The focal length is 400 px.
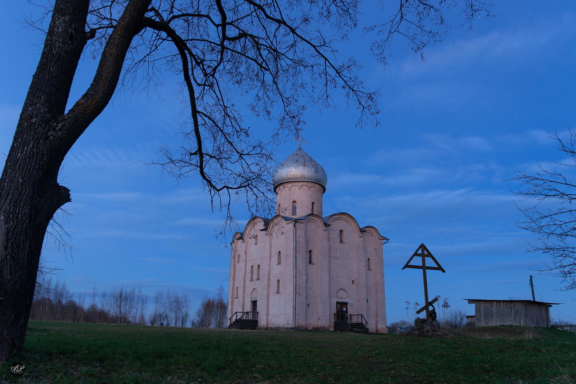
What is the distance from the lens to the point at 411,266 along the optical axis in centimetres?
1769

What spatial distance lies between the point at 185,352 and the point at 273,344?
11.3 ft

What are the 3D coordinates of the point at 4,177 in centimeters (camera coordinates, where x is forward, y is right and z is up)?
(534, -377, 19)

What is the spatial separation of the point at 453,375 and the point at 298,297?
17.4 meters

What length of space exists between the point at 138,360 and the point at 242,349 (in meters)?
3.02

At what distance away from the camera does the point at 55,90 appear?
5793mm

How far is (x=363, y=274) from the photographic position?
28.5 meters

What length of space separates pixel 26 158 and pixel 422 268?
15863mm

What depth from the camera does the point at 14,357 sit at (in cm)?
521

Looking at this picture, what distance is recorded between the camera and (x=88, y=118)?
5.71m

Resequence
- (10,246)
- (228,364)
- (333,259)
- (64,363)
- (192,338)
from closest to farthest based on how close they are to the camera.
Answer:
(10,246)
(64,363)
(228,364)
(192,338)
(333,259)

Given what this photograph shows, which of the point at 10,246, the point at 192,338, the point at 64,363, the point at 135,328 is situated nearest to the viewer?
the point at 10,246

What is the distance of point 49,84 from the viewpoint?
577 cm

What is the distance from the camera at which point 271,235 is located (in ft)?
95.1

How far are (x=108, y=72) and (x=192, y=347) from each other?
669 cm

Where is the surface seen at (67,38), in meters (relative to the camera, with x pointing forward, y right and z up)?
(5.94, -3.27, 2.28)

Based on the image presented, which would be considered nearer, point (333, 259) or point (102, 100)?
point (102, 100)

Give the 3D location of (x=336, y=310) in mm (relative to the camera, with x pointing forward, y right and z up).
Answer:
(26906, 3224, -7982)

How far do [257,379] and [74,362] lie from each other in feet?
10.4

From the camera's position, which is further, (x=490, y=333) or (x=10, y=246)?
(x=490, y=333)

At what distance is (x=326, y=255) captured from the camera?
27.5 metres

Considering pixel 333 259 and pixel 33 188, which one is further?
pixel 333 259

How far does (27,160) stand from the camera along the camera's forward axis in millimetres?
5387
